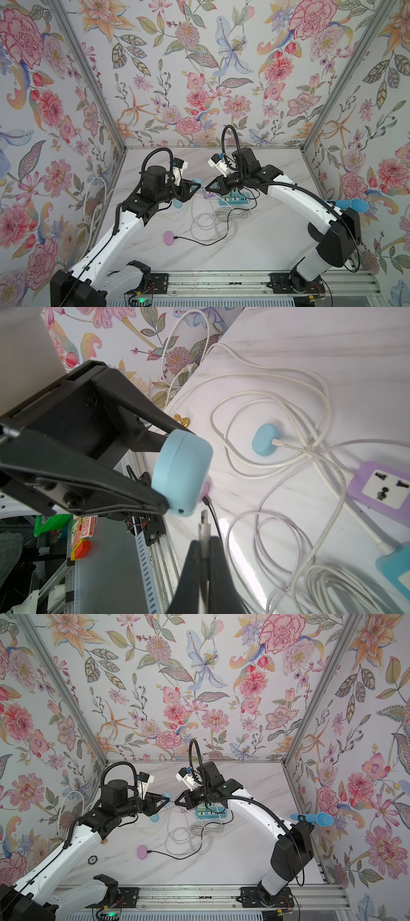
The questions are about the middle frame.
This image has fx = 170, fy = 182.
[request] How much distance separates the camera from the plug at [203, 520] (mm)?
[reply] 96 mm from the camera.
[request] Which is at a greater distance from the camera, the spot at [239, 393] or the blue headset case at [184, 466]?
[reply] The spot at [239, 393], by depth.
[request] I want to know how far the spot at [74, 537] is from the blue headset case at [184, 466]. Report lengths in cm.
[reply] approx 84.3 cm
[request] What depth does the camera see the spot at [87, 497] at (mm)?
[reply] It's roughly 112 mm from the lens.
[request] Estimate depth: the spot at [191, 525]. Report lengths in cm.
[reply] That's 40.2 cm.
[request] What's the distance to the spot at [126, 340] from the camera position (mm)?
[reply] That's 488 mm.
